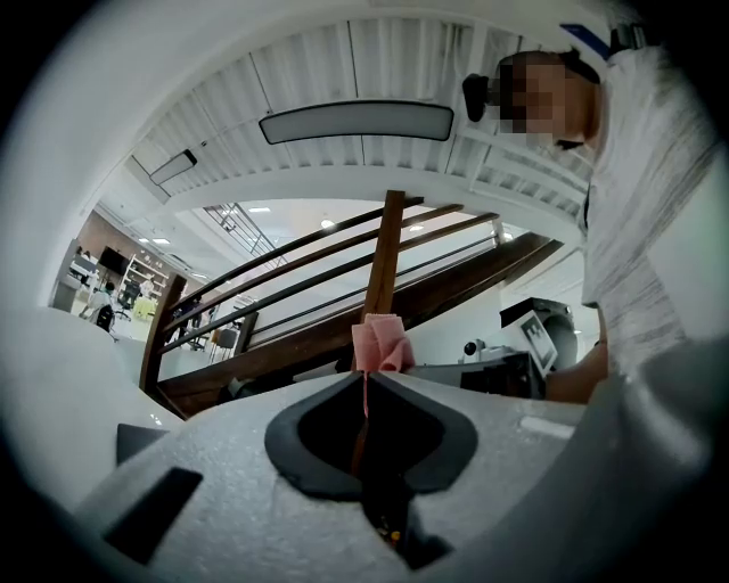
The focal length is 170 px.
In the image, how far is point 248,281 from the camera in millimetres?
1126

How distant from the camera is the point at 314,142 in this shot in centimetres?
118.7

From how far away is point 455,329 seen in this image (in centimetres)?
219.0

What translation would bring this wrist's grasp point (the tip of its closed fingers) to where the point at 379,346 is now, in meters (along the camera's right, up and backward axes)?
(0.005, 0.006, -0.022)

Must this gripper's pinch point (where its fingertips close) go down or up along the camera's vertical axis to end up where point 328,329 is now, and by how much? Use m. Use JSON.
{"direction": "down", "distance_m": 0.217}

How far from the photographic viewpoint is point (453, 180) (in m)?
1.232

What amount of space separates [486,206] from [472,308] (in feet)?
5.222

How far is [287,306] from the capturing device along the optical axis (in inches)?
101.66

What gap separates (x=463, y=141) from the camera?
0.941 m

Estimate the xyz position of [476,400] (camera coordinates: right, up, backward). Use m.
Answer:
(0.053, -0.053, -0.064)

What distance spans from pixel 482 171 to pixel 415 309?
1302 mm

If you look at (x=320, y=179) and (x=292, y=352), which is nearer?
(x=292, y=352)

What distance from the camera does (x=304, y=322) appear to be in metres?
2.423

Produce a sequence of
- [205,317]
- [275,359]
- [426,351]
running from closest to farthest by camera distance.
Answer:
[275,359], [426,351], [205,317]

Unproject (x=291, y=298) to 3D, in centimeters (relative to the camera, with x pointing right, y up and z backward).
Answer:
(-117.8, -19.7, -265.2)

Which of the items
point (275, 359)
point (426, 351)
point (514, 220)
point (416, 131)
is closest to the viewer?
point (416, 131)

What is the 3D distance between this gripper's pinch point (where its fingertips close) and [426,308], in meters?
1.015

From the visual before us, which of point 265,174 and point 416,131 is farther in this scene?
point 265,174

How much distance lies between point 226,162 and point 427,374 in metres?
2.484

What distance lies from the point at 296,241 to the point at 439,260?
7.137 feet

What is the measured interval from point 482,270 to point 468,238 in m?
2.102

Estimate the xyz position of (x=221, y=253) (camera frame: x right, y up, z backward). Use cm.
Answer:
(-327.8, 77.1, -326.7)

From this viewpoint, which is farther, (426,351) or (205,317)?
(205,317)

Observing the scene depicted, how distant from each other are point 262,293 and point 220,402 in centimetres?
234.5

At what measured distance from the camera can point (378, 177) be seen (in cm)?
132.5

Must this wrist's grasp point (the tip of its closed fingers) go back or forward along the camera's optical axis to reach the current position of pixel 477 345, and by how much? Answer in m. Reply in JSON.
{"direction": "forward", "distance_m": 0.070}

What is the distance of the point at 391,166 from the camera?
131.5 cm
